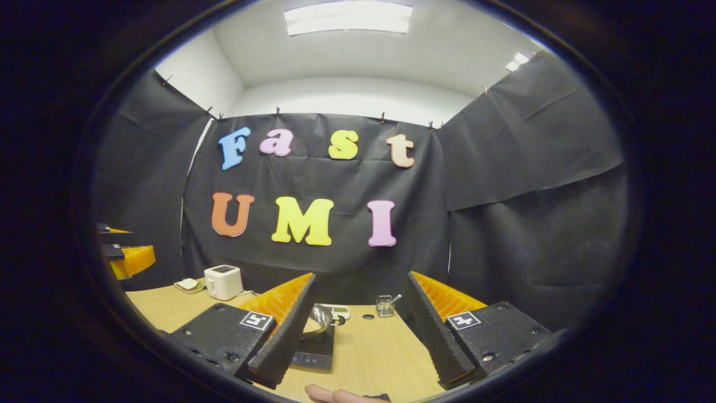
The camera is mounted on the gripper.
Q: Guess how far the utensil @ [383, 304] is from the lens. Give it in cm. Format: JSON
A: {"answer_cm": 67.5}
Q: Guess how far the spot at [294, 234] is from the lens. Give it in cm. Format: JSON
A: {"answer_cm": 101.5}
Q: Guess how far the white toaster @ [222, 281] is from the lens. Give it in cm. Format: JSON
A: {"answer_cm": 58.0}
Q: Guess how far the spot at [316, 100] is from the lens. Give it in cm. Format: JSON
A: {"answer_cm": 152.4}
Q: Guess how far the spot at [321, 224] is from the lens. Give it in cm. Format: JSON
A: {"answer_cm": 105.1}
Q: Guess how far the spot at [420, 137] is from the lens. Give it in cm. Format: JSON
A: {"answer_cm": 124.9}
